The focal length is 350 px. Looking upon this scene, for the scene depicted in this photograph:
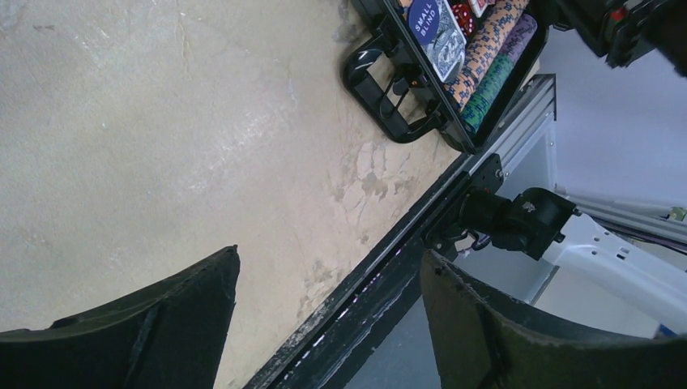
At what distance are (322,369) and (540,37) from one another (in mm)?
545

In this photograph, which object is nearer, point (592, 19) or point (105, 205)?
point (105, 205)

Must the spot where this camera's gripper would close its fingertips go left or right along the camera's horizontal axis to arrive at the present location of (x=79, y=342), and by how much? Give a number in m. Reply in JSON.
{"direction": "left", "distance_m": 0.037}

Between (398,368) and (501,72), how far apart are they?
1.586 feet

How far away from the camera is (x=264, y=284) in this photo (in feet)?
1.210

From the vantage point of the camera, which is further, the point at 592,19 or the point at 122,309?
the point at 592,19

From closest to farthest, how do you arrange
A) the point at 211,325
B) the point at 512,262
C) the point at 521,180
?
the point at 211,325 < the point at 521,180 < the point at 512,262

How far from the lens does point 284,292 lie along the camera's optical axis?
1.277 ft

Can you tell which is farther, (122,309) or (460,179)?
(460,179)

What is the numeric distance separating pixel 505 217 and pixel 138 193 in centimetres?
43.8

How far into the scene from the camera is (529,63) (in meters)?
0.478

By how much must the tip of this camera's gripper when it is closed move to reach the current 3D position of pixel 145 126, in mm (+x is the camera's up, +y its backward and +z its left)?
(77, -109, 143)

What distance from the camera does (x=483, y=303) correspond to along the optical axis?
0.284 ft

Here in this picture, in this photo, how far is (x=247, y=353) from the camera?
1.252ft

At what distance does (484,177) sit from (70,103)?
1.741 feet

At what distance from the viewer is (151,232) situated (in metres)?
0.282

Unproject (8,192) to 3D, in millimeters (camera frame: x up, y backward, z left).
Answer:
(3, -220, 217)

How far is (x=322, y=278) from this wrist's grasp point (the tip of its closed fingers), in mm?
284

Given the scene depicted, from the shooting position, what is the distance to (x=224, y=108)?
0.290 m

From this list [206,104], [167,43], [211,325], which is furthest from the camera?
[206,104]

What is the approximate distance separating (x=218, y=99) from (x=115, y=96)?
0.235 ft

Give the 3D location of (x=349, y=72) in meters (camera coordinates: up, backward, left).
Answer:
(0.121, -0.336, -0.001)

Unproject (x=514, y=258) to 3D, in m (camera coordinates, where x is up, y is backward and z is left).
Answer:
(-0.134, -0.759, -0.363)

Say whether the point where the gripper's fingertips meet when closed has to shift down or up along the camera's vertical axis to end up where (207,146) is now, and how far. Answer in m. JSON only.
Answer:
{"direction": "up", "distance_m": 0.067}

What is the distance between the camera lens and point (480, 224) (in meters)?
0.514

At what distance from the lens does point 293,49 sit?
312 millimetres

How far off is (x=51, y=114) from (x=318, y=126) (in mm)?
209
